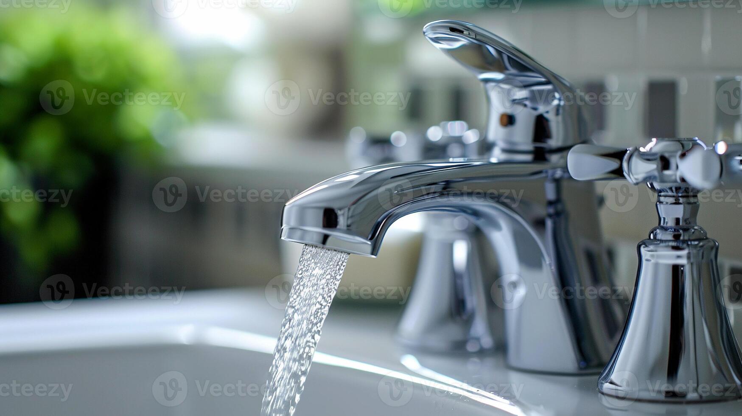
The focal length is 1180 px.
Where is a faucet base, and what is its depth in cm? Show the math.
Pixel: (450, 291)
Edge pixels: (450, 214), (450, 350)
Span in pixels = 350 − 214 = 136 px
Real span ≈ 6.4 cm
Distance = focal length × real span / span in pixels = 1180 × 6.4 / 136 = 55.5 cm
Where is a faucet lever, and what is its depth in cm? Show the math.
Pixel: (513, 91)
Edge pixels: (439, 20), (571, 145)
Span in pixels = √((571 − 439)² + (145 − 20)²) = 182 px
Real span ≈ 7.4 cm
Distance = focal length × real span / span in pixels = 1180 × 7.4 / 182 = 48.0 cm
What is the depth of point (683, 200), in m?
0.443
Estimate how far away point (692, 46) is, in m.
0.555
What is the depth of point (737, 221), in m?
0.537
